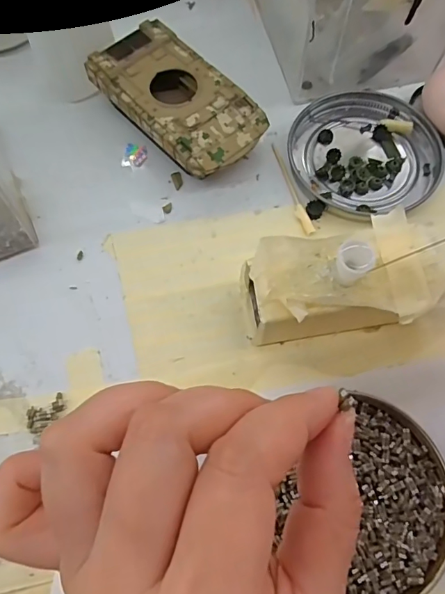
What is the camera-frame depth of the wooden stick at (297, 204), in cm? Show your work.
Edge pixels: (271, 144), (313, 234)
Real span parallel to the image plane ~ 5.1 cm
Span in the image = sqrt((313 - 271)**2 + (234 - 144)**2) = 99 px
Focal length ~ 480 px
Depth = focal length * real span / span in the image = 480 * 5.1 / 99 = 24.7 cm
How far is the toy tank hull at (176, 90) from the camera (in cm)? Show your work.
Edge pixels: (116, 42), (243, 157)
Real span parallel to the image plane ~ 9.2 cm
Span in the image = sqrt((243 - 116)**2 + (157 - 42)**2) = 171 px
Depth = focal length * real span / span in the image = 480 * 9.2 / 171 = 25.8 cm
